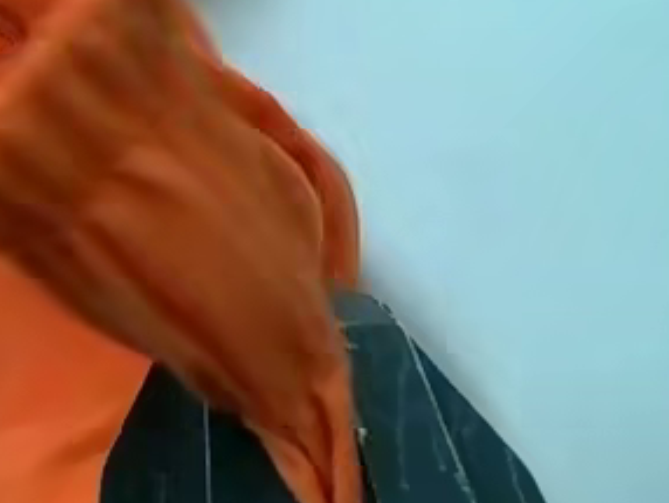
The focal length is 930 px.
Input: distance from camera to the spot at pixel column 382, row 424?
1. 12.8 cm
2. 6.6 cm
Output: 2. 6.6 cm
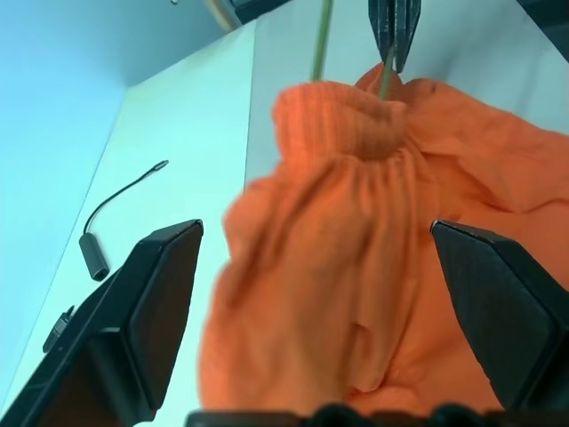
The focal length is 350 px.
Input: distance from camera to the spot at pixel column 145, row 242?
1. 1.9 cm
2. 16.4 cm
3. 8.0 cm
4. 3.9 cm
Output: 3. 8.0 cm
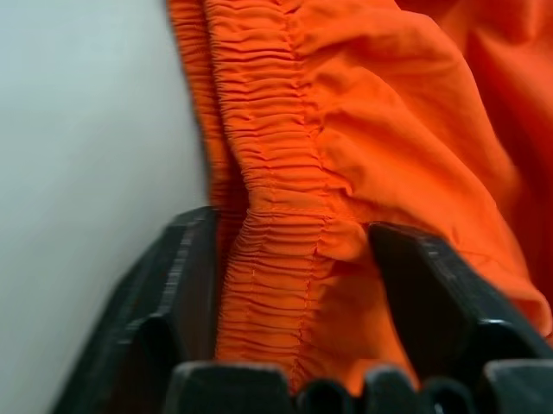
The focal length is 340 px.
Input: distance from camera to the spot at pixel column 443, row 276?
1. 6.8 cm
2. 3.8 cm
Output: 1. 6.8 cm
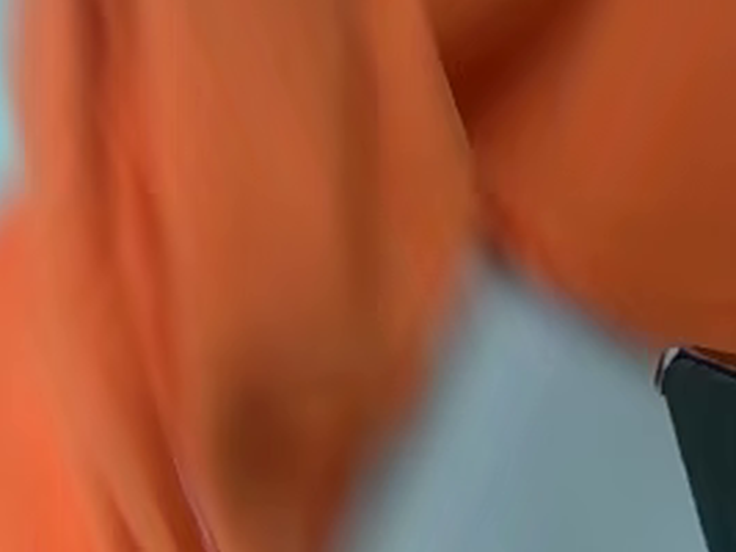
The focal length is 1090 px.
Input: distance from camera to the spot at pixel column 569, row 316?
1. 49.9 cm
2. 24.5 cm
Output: 2. 24.5 cm
